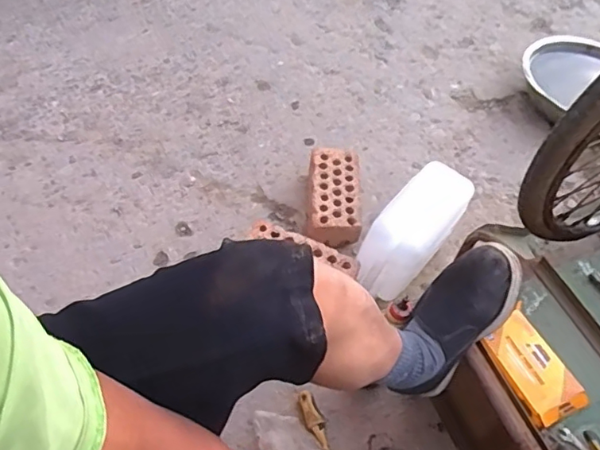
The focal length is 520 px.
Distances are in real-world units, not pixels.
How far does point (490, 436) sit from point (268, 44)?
1.258m

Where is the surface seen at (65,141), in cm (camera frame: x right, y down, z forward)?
(-59.5, -21.0, 130.5)

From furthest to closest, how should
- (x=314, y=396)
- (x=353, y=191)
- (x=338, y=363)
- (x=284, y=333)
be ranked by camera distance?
(x=353, y=191) > (x=314, y=396) > (x=338, y=363) > (x=284, y=333)

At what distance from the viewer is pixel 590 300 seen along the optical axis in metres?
0.797

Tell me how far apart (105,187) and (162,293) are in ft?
2.941

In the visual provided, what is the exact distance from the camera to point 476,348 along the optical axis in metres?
0.744

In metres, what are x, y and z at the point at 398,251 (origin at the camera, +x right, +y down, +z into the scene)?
(0.179, 0.050, 0.976)

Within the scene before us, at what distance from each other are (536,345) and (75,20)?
1.568m

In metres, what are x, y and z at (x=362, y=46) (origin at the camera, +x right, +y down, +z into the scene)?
(0.195, -0.560, 1.706)

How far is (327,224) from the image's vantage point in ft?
3.686

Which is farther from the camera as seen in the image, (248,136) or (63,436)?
(248,136)

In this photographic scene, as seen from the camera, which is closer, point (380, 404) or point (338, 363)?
point (338, 363)

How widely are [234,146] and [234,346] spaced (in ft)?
3.375

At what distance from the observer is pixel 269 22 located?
1.714 m

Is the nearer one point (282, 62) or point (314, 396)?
point (314, 396)

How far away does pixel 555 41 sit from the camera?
1659 mm

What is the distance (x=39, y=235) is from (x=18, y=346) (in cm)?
98.3

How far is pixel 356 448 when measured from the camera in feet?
2.996

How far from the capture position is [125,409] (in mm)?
324

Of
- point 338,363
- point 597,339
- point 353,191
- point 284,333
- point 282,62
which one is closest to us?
point 284,333

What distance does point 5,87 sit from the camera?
140.9 cm

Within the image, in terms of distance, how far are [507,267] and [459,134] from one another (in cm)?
91.0

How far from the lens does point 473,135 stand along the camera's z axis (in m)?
1.524
